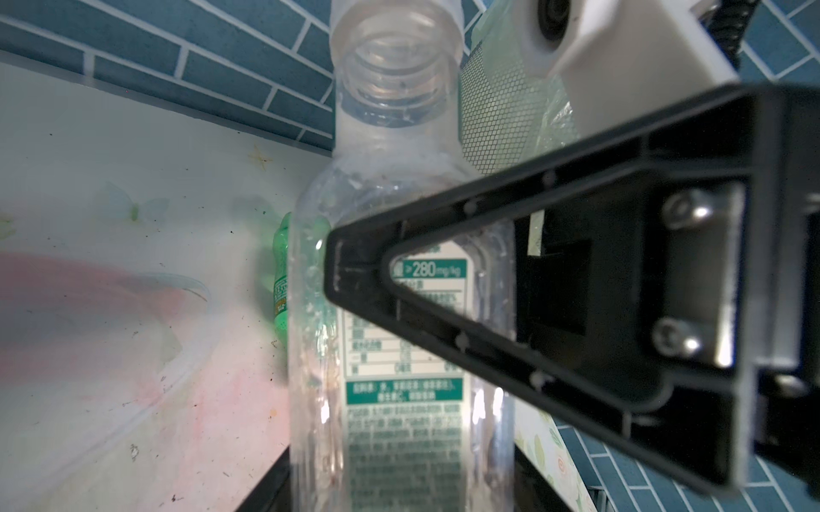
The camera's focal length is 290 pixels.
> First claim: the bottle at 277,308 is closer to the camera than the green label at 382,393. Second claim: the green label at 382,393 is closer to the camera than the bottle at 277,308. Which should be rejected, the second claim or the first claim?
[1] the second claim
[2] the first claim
2
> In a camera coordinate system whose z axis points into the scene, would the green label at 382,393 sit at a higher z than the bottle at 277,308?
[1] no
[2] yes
1
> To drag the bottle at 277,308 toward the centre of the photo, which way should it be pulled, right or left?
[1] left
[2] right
2
